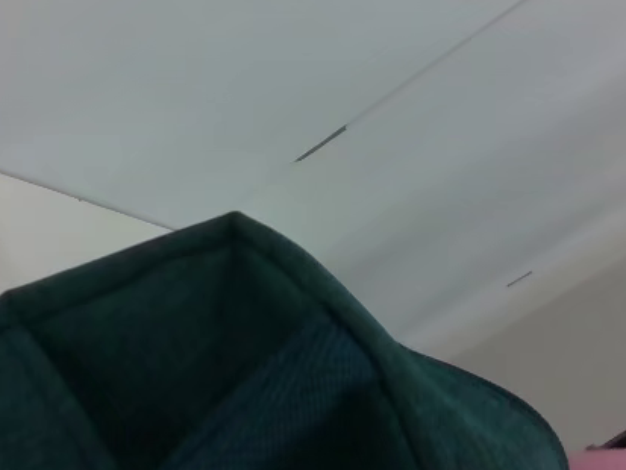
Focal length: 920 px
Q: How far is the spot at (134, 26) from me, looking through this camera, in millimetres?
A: About 438 millimetres from the camera.
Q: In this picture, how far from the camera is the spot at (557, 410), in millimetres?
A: The spot at (557, 410) sits about 1568 millimetres away.
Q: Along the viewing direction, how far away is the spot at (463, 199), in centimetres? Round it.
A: About 90 centimetres from the camera.
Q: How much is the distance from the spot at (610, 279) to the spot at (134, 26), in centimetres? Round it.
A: Approximately 127 centimetres.
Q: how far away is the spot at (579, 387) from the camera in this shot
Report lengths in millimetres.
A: I'd estimate 1563 millimetres.
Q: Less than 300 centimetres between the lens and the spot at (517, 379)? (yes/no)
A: yes
